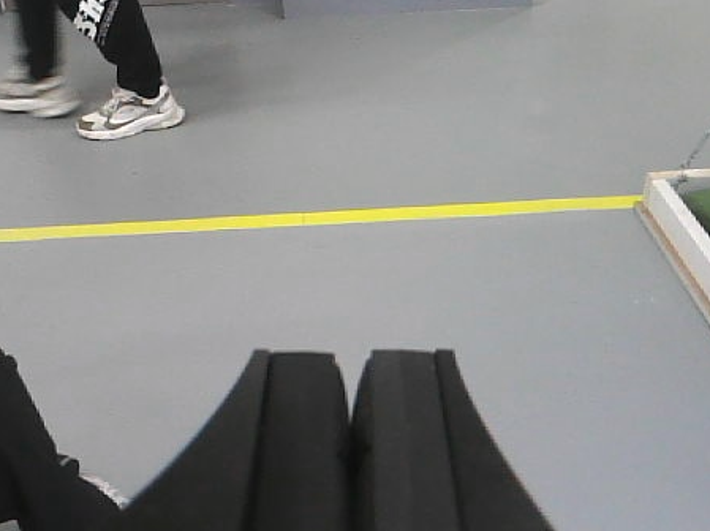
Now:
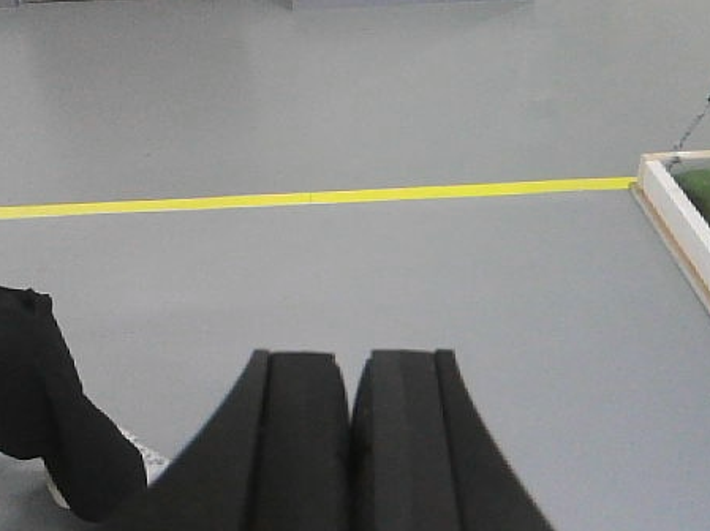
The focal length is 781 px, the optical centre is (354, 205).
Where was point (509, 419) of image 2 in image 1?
[515, 463]
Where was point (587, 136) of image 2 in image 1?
[589, 152]
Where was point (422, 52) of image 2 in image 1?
[417, 63]
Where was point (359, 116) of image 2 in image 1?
[353, 130]
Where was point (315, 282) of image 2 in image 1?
[308, 311]
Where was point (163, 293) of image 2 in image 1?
[148, 324]
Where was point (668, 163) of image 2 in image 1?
[674, 182]
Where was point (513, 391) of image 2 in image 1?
[518, 431]
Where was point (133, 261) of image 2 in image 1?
[117, 289]
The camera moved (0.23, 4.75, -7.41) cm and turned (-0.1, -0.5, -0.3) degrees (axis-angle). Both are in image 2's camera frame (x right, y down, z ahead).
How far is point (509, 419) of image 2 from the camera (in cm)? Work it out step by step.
Match in image 1: (515, 463)
Lens distortion: small
Corrected for the turn = (515, 463) rotated by (0.1, 0.5, 0.3) degrees = (521, 463)
Shift in y = 463 − 419 = 44 px
Pixels from centre = 463 − 205 = 258 px
Depth = (focal length × move down − pixels from centre × move ahead) / shift = (781 × 4.75 − 258 × (-7.41)) / 44 = (3709.75 − (-1911.78)) / 44 = 5621.53 / 44 = 127.8 cm
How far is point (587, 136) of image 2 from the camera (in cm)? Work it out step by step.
Match in image 1: (589, 152)
Lens distortion: small
Corrected for the turn = (589, 152) rotated by (0.1, 0.5, 0.3) degrees = (597, 152)
Shift in y = 152 − 136 = 16 px
Pixels from centre = 152 − 205 = -53 px
Depth = (focal length × move down − pixels from centre × move ahead) / shift = (781 × 4.75 − (-53) × (-7.41)) / 16 = (3709.75 − 392.73) / 16 = 3317.02 / 16 = 207.3 cm
